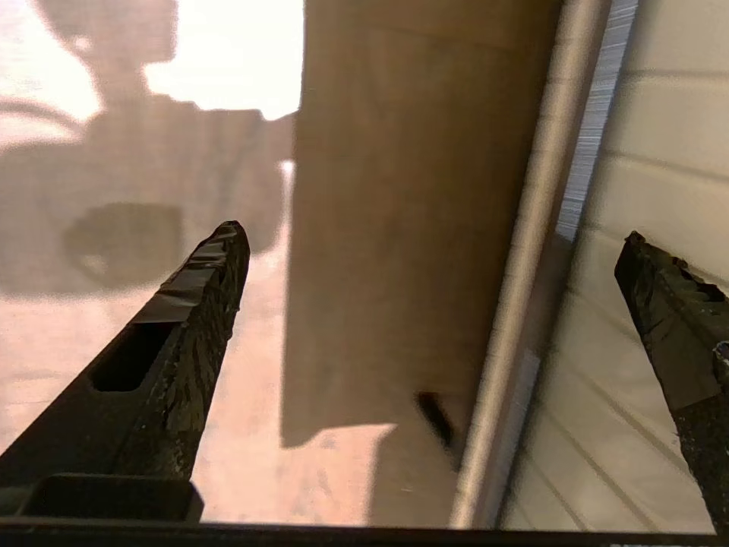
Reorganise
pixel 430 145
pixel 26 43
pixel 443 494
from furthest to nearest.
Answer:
1. pixel 443 494
2. pixel 430 145
3. pixel 26 43

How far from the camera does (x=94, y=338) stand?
39.6 centimetres

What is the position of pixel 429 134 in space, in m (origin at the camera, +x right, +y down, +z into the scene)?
(0.054, -0.114, 0.400)

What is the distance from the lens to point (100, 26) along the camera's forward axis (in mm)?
321

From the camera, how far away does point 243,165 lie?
374 mm

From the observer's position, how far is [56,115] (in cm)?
33.3

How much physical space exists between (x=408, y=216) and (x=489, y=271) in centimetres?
10.4

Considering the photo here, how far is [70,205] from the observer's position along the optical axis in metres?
0.356

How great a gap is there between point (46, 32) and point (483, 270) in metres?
0.376

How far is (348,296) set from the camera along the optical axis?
440 mm

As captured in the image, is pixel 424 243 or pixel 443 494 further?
pixel 443 494

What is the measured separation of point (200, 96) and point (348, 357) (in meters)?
0.254

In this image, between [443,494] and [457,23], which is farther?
[443,494]

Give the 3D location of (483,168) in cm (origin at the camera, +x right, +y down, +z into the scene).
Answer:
(10.4, -9.2, 42.3)

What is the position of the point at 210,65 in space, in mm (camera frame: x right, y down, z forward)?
(-105, -143, 344)

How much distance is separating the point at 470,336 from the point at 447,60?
0.260 metres

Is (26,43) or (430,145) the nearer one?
(26,43)

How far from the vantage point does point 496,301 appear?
1.586 feet

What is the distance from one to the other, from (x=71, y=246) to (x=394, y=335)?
0.895 ft

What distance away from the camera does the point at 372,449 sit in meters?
0.517

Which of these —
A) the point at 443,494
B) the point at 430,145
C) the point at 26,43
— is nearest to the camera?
the point at 26,43

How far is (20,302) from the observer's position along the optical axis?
0.372 m

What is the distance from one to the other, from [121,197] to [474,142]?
27.8 cm
